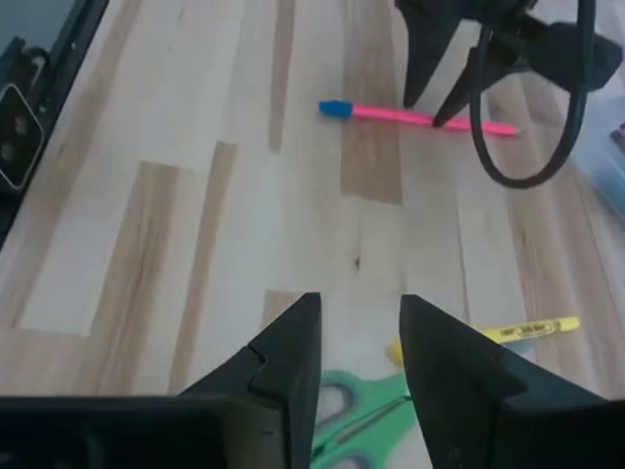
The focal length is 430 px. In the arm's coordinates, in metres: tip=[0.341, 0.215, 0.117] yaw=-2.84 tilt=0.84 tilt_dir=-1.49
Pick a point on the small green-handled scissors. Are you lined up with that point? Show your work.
Small green-handled scissors: pixel (360, 434)
Going straight down, the gripper lands at: (279, 381)
Error right in the image ≈ 0.041 m
Error up in the image ≈ -0.025 m
Image right, in the arm's axes = (cos(yaw), sin(yaw)) = (cos(-2.84), sin(-2.84)) = (-0.955, -0.297)
Image up, in the arm's axes = (-sin(yaw), cos(yaw)) = (0.297, -0.955)
Move = error right * image right + error up * image up = 0.041 * (-0.955, -0.297) + (-0.025) * (0.297, -0.955) = (-0.047, 0.012) m
New position = tip + move = (0.341, 0.215) + (-0.047, 0.012) = (0.294, 0.227) m
Distance to move = sqrt((-0.047)^2 + 0.012^2) = 0.049 m
Lined up (within 0.02 m)? 0.049 >= 0.02, so no
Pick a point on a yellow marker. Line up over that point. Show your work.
Yellow marker: pixel (535, 330)
Going straight down, the gripper lands at: (279, 381)
Error right in the image ≈ 0.168 m
Error up in the image ≈ 0.038 m
Image right, in the arm's axes = (cos(yaw), sin(yaw)) = (cos(-2.84), sin(-2.84)) = (-0.955, -0.297)
Image up, in the arm's axes = (-sin(yaw), cos(yaw)) = (0.297, -0.955)
Move = error right * image right + error up * image up = 0.168 * (-0.955, -0.297) + 0.038 * (0.297, -0.955) = (-0.149, -0.086) m
New position = tip + move = (0.341, 0.215) + (-0.149, -0.086) = (0.192, 0.129) m
Distance to move = sqrt((-0.149)^2 + (-0.086)^2) = 0.172 m
Lined up already (within 0.02 m)? 0.172 >= 0.02, so no
